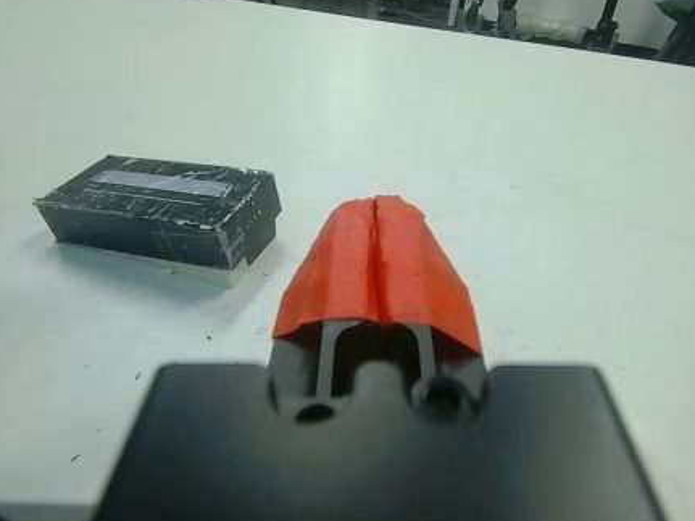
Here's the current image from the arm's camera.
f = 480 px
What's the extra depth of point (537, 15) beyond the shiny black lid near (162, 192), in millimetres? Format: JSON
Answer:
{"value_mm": 3004}
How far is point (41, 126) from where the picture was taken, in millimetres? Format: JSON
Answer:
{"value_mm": 379}
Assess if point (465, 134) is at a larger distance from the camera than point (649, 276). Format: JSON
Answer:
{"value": true}
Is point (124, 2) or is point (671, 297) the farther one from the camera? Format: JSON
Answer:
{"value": "point (124, 2)"}
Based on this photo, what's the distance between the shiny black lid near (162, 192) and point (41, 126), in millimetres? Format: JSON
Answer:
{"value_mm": 198}
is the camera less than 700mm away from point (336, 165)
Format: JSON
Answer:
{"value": true}
